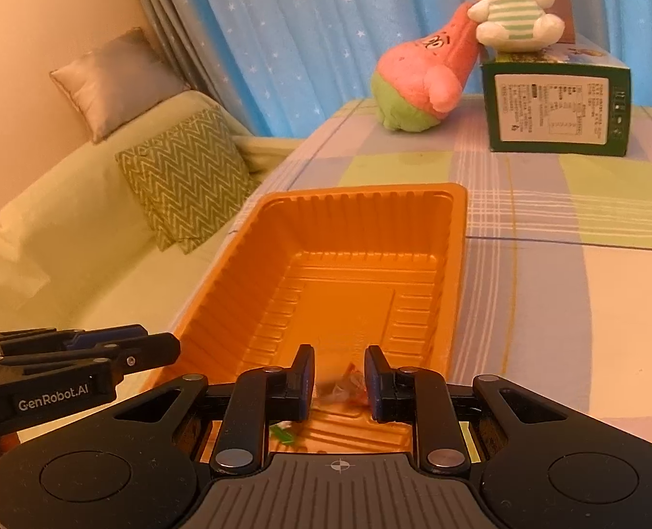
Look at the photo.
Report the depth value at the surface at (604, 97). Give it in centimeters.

31.3

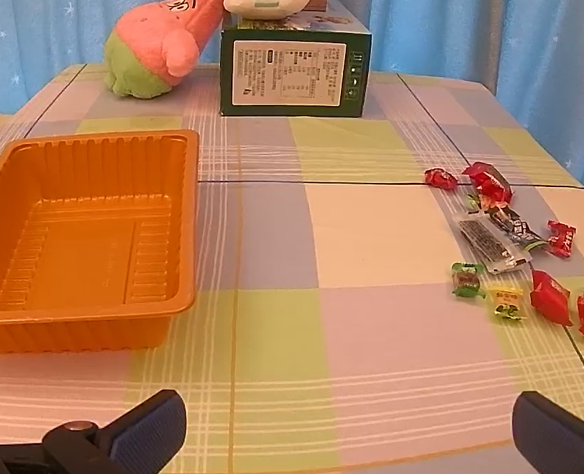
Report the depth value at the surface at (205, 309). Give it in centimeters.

42.6

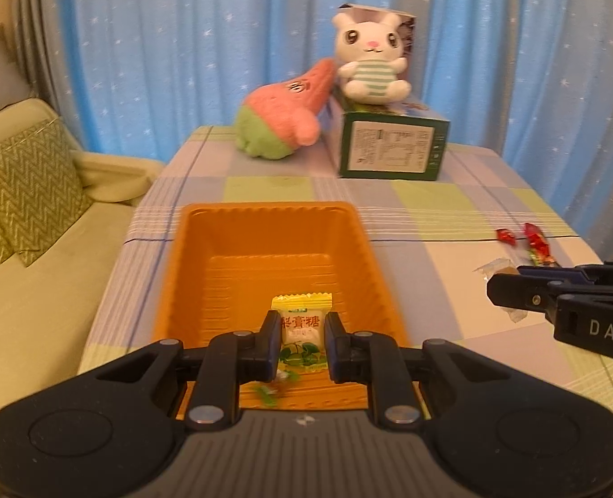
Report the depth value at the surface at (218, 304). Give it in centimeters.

36.8

